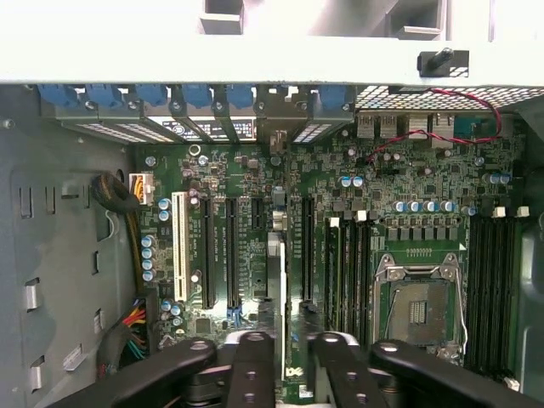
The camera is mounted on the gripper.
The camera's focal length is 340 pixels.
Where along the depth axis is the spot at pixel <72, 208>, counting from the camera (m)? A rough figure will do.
0.19 m
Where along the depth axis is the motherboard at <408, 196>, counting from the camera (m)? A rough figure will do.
0.28 m
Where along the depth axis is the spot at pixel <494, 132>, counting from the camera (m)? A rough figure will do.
0.27 m
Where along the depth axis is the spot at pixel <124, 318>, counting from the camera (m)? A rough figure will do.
0.23 m
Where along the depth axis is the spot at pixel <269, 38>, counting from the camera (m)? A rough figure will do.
0.12 m
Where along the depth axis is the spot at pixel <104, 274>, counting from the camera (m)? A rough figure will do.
0.22 m
